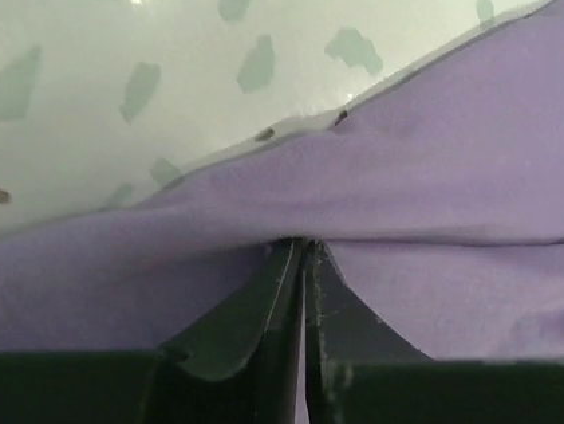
(1) How far sideways must you move the gripper to be aligned with the purple cloth located at x=516, y=204?
[A] 7.3 cm right [B] 7.3 cm left
Solution: [A] 7.3 cm right
(2) Tell me how much farther the gripper must advance to line up with the purple cloth located at x=516, y=204.
[A] 2.9 cm [B] 1.8 cm [C] 1.2 cm
Solution: [A] 2.9 cm
